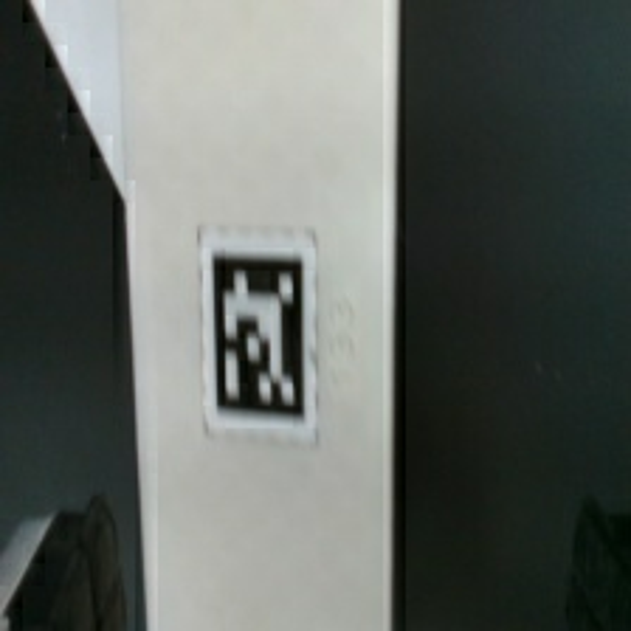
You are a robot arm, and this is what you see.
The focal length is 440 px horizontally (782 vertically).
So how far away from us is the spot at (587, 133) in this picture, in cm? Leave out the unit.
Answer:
10.7
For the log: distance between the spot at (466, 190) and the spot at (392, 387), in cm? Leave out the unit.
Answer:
4.0
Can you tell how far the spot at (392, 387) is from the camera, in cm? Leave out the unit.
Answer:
9.3
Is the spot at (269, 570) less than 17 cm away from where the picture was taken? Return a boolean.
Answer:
True
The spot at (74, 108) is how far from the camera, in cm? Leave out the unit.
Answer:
13.0
